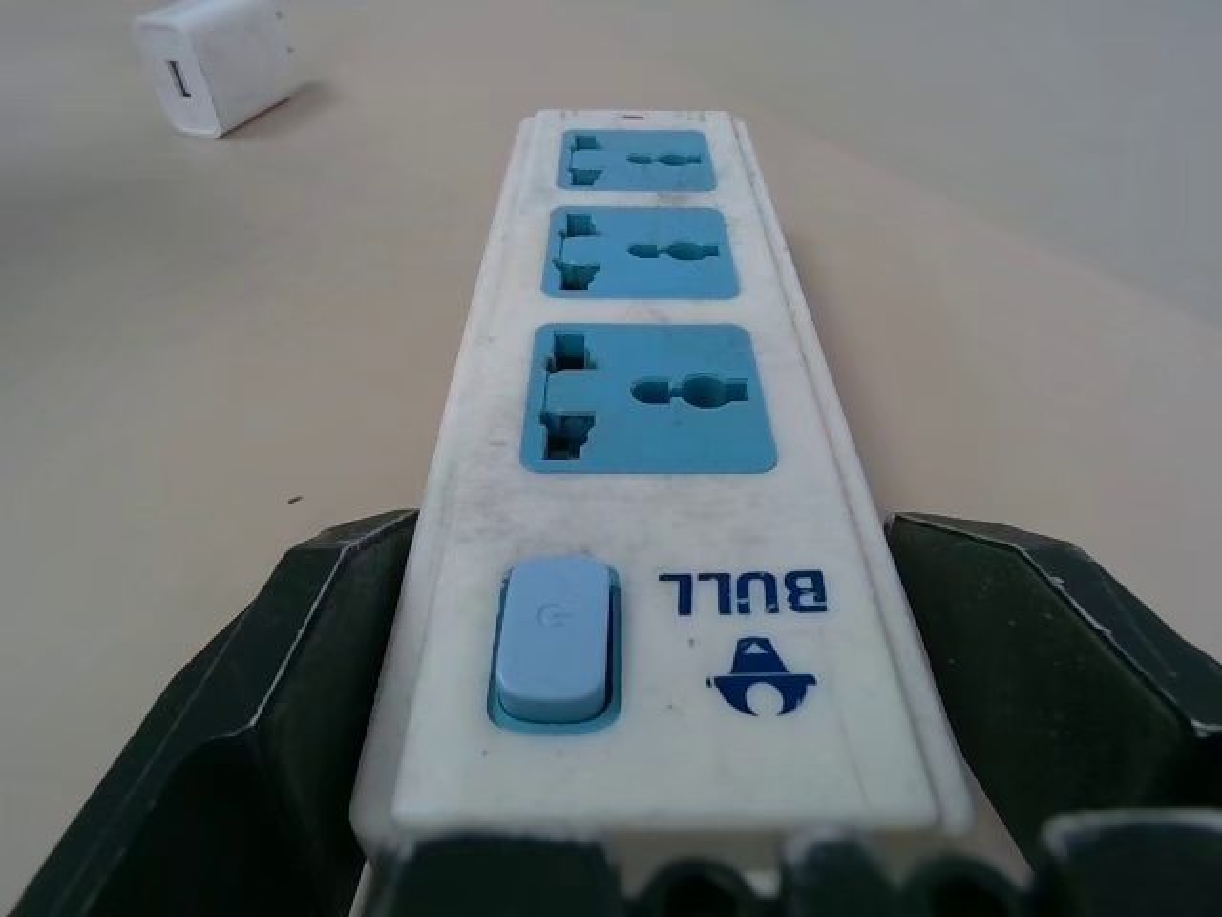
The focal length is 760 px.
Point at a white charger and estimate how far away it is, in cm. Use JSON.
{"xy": [220, 67], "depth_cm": 22.0}
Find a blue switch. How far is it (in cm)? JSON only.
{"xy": [556, 637], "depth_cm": 6.9}
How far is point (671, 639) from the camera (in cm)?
7.2
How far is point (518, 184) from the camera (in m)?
0.141
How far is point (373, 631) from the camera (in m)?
0.076
